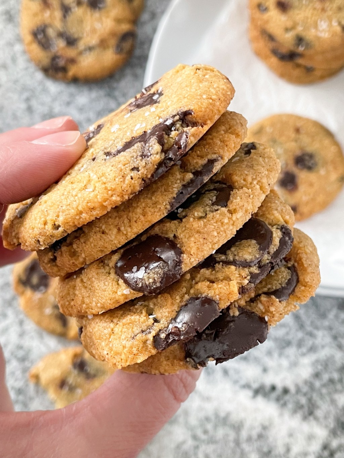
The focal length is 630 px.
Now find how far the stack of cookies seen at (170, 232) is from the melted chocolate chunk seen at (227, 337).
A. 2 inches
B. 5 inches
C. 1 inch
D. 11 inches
C.

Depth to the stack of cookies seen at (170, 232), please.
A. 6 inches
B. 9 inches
A.

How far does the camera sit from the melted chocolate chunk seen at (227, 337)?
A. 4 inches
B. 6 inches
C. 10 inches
B.

